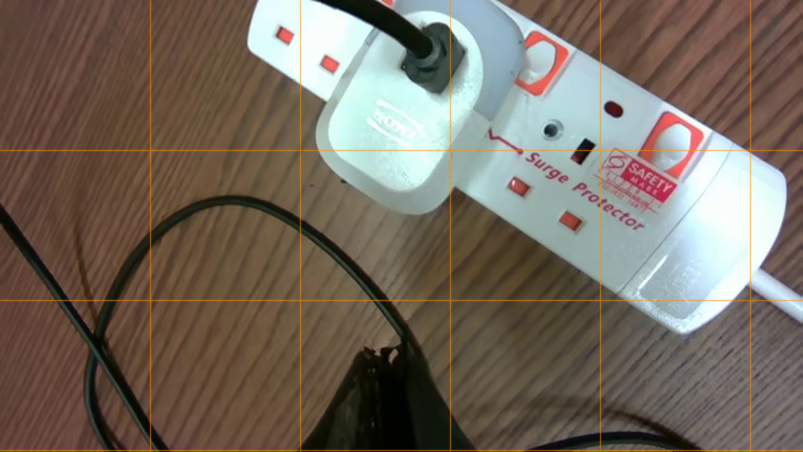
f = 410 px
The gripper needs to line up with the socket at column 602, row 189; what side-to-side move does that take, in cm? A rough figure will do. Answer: 7 cm to the right.
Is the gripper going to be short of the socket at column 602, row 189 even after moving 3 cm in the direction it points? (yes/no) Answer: Yes.
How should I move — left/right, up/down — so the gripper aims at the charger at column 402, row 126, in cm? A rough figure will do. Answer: 0 cm to the right and 5 cm up.
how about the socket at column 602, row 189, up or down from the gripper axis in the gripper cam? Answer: Up.
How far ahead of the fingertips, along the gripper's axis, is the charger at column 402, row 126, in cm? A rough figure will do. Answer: 5 cm.
